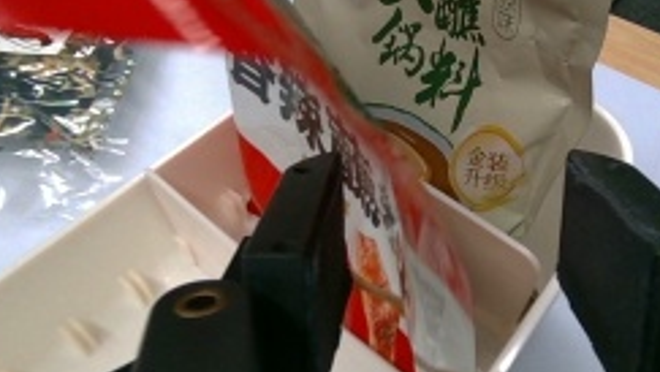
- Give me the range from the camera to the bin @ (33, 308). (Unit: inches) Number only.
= 8.3
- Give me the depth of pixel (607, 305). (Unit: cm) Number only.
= 8.0
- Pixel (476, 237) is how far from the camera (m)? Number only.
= 0.188
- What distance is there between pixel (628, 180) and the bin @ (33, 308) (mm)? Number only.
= 195
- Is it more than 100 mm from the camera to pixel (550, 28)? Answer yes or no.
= yes
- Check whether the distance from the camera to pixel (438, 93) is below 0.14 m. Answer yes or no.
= no
